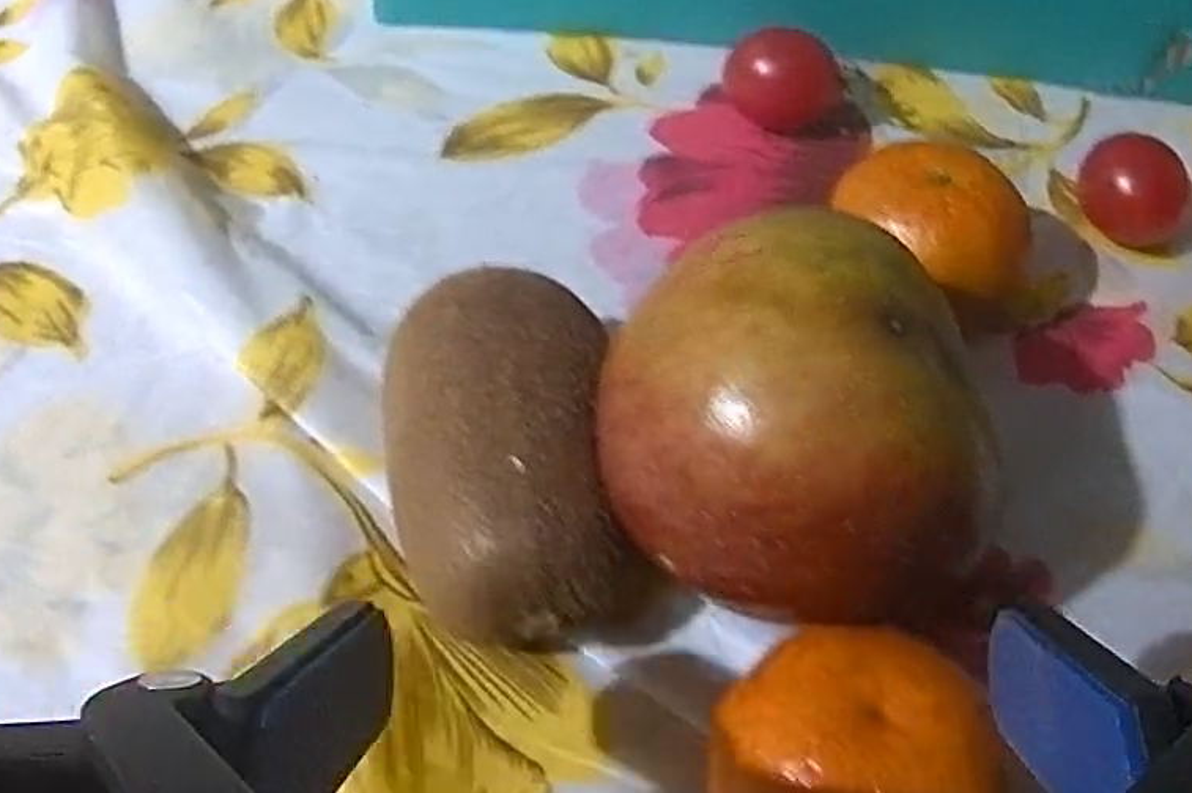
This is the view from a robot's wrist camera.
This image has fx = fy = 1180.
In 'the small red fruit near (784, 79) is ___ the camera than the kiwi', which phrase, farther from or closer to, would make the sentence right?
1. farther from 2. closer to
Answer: 1.
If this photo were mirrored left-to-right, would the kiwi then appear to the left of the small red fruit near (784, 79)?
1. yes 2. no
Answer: 2.
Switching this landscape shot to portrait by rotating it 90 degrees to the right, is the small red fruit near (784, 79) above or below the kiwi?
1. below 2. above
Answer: 1.
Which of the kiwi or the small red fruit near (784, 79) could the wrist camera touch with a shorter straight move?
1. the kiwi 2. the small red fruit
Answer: 1.
